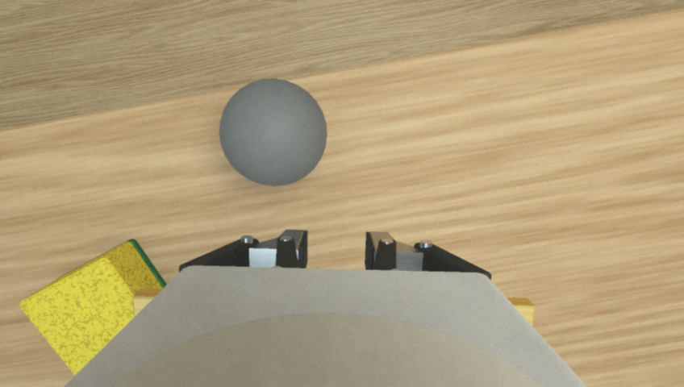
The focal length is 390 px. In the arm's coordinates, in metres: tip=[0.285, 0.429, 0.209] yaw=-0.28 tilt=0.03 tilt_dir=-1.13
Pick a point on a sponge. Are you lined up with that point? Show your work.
Sponge: at (91, 302)
Going straight down, the gripper lands at: (334, 190)
Offset right in the picture ≈ -0.162 m
Offset up in the picture ≈ -0.073 m
Picture right, in the arm's axes = (cos(yaw), sin(yaw)) = (cos(-0.28), sin(-0.28)) = (0.961, -0.276)
Picture up, in the arm's axes = (-sin(yaw), cos(yaw)) = (0.276, 0.961)
Move = offset right × picture right + offset up × picture up = -0.162 × (0.961, -0.276) + (-0.073) × (0.276, 0.961) = (-0.176, -0.025) m
Goal = tip + move = (0.285, 0.429) + (-0.176, -0.025) = (0.109, 0.404) m
Distance to move = √((-0.176)² + (-0.025)²) = 0.178 m
Lined up (within 0.02 m)? 0.178 ≥ 0.02, so no
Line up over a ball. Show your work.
Ball: at (273, 132)
Going straight down, the gripper lands at: (334, 190)
Offset right in the picture ≈ -0.036 m
Offset up in the picture ≈ 0.046 m
Picture right, in the arm's axes = (cos(yaw), sin(yaw)) = (cos(-0.28), sin(-0.28)) = (0.961, -0.276)
Picture up, in the arm's axes = (-sin(yaw), cos(yaw)) = (0.276, 0.961)
Move = offset right × picture right + offset up × picture up = -0.036 × (0.961, -0.276) + 0.046 × (0.276, 0.961) = (-0.022, 0.054) m
Goal = tip + move = (0.285, 0.429) + (-0.022, 0.054) = (0.263, 0.483) m
Distance to move = √((-0.022)² + 0.054²) = 0.058 m
Lined up to begin with (within 0.02 m)? 0.058 ≥ 0.02, so no
